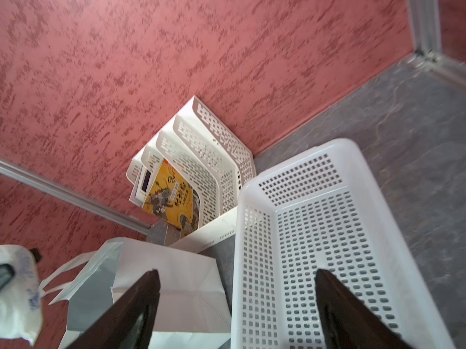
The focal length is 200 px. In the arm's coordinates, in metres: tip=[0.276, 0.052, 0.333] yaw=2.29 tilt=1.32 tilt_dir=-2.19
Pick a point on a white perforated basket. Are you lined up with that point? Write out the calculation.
White perforated basket: pixel (316, 220)
Spot straight below the gripper: (389, 343)
Offset right in the picture ≈ -0.044 m
Offset up in the picture ≈ 0.194 m
Picture right, in the arm's axes = (cos(yaw), sin(yaw)) = (cos(2.29), sin(2.29)) = (-0.659, 0.752)
Picture up, in the arm's axes = (-sin(yaw), cos(yaw)) = (-0.752, -0.659)
Move = offset right · picture right + offset up · picture up = -0.044 · (-0.659, 0.752) + 0.194 · (-0.752, -0.659) = (-0.117, -0.161) m
New position = tip + move = (0.276, 0.052) + (-0.117, -0.161) = (0.159, -0.109) m
Length of the move = √((-0.117)² + (-0.161)²) = 0.199 m
Lined up (within 0.02 m)? 0.199 ≥ 0.02, so no
